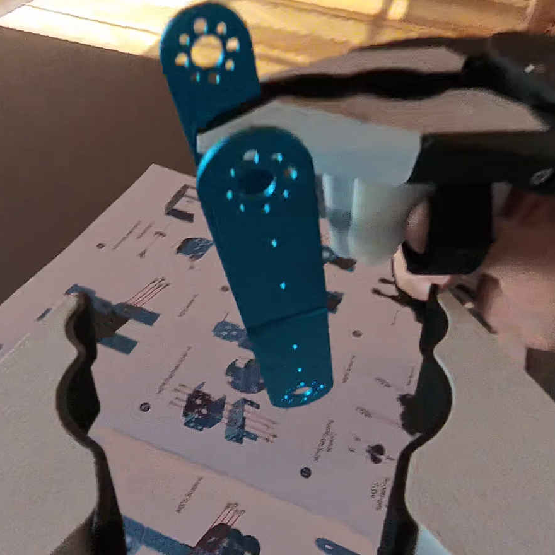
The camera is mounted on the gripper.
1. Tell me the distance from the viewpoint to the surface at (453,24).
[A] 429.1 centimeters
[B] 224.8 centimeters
[A] 429.1 centimeters
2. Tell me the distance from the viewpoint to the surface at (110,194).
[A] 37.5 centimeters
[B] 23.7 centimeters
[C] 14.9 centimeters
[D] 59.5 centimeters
[A] 37.5 centimeters
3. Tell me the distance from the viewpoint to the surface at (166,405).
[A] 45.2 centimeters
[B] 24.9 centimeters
[B] 24.9 centimeters
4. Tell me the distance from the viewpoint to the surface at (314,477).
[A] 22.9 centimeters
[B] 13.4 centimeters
[A] 22.9 centimeters
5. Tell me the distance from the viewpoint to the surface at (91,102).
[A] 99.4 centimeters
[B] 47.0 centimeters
[B] 47.0 centimeters
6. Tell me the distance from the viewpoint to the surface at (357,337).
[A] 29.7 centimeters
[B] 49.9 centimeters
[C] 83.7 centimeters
[A] 29.7 centimeters
